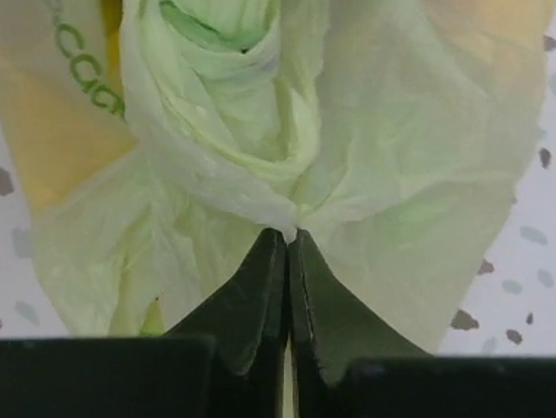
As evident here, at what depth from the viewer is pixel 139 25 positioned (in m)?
0.128

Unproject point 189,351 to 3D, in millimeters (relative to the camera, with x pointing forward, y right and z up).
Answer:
(35, -5, -8)

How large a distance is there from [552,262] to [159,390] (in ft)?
1.007

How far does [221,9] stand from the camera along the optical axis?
128mm

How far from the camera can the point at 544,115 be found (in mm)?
284

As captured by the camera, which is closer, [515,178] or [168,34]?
[168,34]

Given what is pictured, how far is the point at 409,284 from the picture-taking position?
0.277 metres

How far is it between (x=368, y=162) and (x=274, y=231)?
0.105 m

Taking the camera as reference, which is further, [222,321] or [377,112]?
[377,112]

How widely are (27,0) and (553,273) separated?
0.273 metres

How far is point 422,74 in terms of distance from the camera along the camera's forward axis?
0.234m

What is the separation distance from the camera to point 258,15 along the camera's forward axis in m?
0.129

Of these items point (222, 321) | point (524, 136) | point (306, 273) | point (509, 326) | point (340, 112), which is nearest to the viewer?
point (222, 321)

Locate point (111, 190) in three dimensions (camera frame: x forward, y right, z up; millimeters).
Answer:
(204, -58, 7)

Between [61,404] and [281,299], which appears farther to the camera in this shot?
[281,299]

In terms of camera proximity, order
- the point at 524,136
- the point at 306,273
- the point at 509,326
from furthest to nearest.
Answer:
1. the point at 509,326
2. the point at 524,136
3. the point at 306,273

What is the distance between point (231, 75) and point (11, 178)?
17.5 cm

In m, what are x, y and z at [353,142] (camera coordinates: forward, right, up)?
(0.233, 0.031, 0.027)

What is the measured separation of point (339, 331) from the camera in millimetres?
83

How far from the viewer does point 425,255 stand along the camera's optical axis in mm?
275

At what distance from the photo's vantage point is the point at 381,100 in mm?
234

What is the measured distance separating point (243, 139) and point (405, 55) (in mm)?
111

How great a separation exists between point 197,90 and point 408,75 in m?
0.126
